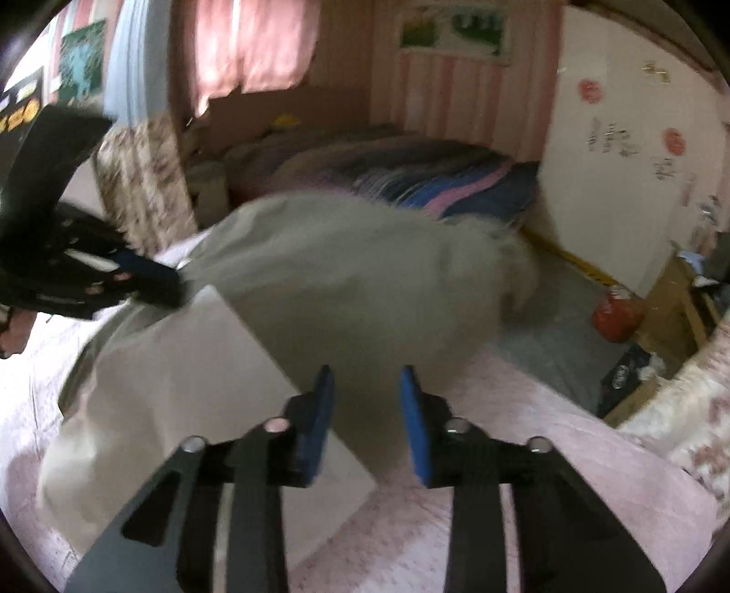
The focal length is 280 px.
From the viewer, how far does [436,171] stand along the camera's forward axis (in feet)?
4.552

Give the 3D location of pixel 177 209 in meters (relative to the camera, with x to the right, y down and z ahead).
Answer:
(-0.856, -0.412, 1.023)

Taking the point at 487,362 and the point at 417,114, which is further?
the point at 417,114

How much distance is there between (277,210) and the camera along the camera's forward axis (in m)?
0.233

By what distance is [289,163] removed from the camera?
1.498 meters

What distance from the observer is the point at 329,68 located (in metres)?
2.274

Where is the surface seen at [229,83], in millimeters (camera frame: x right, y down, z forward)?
(-1183, -1890, 1681)

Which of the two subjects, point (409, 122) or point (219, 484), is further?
point (409, 122)

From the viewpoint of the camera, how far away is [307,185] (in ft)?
4.445

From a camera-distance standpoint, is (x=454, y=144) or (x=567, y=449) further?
(x=454, y=144)

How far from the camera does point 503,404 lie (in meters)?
0.214

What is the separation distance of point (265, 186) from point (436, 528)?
1800 millimetres

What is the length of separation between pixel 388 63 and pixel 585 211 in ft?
8.595

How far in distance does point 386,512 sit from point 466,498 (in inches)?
5.60

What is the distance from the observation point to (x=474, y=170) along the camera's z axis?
153.5 cm

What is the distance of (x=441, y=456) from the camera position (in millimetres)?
65

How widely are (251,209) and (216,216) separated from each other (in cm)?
213.5
